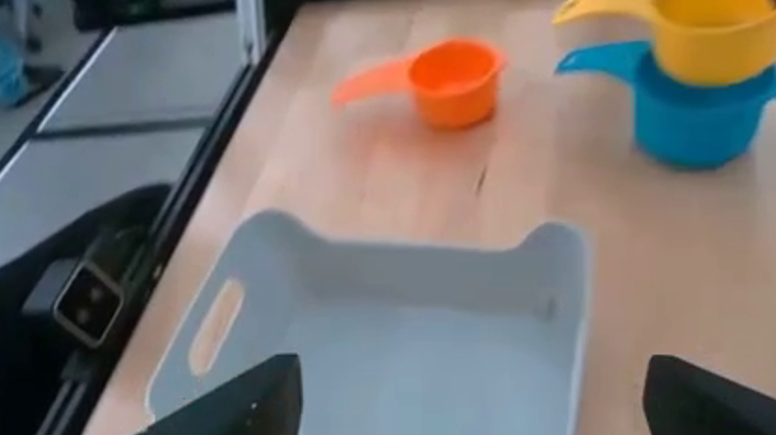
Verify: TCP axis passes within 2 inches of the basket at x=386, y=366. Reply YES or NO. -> NO
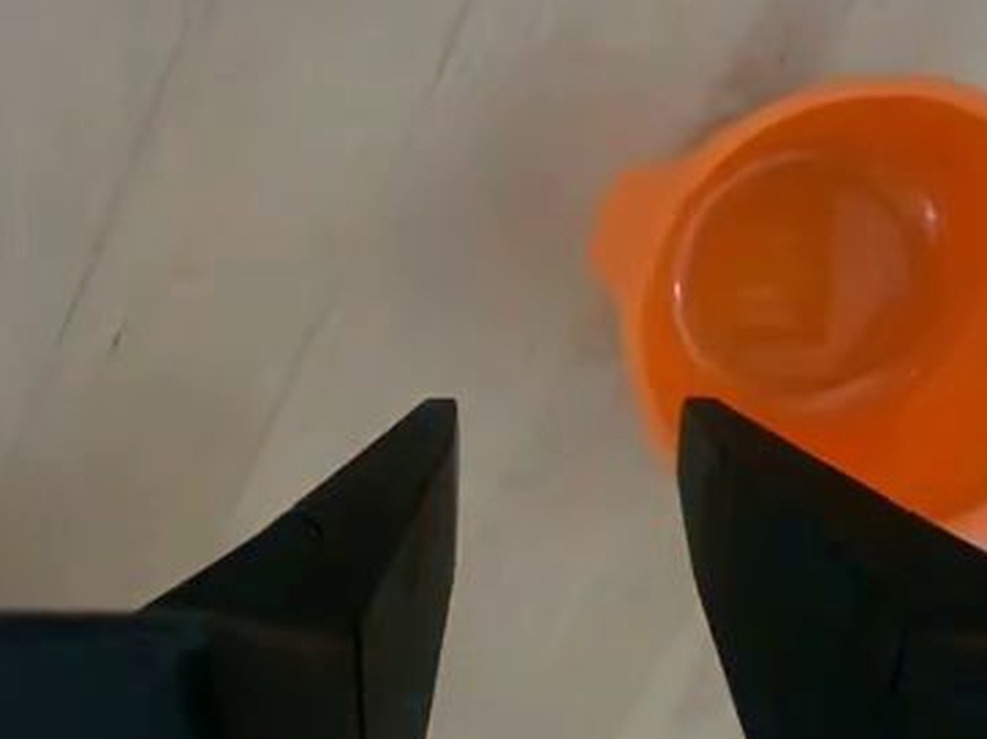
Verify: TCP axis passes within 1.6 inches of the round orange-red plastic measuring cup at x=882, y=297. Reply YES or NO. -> NO
